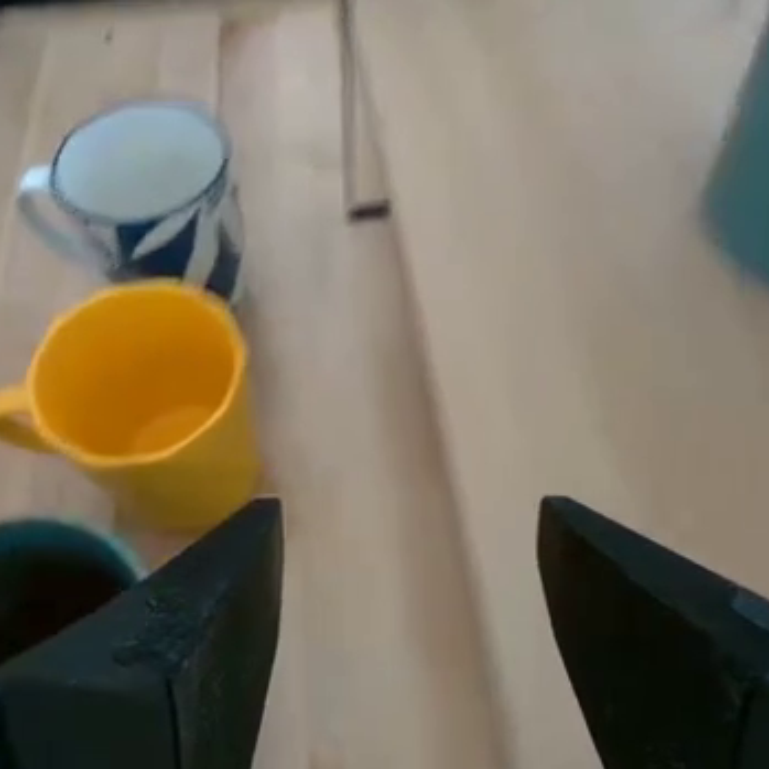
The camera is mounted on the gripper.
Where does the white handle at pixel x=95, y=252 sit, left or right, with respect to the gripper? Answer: left
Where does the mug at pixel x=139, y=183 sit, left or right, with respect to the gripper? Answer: left
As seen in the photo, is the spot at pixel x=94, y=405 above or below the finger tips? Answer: above
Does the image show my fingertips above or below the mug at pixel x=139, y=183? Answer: below
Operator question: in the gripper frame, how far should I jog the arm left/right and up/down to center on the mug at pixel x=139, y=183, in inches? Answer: left by 4.6 in and up by 1.3 in
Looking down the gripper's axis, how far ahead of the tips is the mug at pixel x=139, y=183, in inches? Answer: approx. 10.9 in
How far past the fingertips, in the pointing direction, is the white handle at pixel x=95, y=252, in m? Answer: approx. 0.256 m
